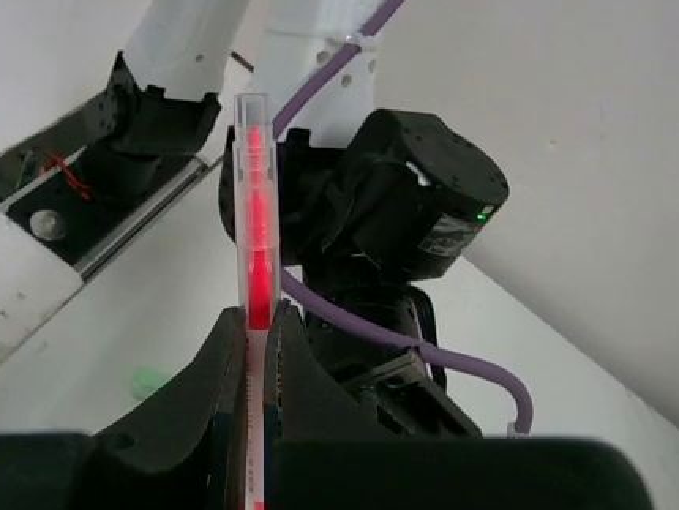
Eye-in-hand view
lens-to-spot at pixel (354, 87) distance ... 325 millimeters
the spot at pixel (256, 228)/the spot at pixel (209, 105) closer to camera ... The spot at pixel (256, 228)
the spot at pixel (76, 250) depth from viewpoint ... 496 millimeters
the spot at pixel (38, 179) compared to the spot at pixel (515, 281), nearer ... The spot at pixel (38, 179)
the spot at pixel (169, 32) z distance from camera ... 413 millimeters
